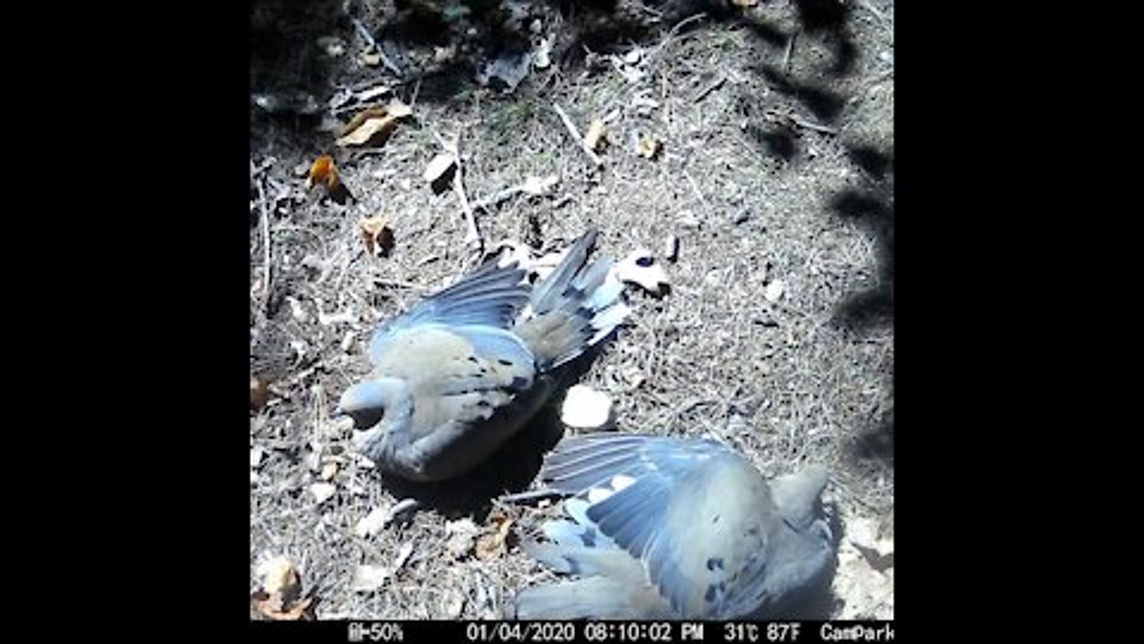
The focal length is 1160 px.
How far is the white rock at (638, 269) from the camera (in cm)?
307.2
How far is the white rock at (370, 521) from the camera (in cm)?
285.7
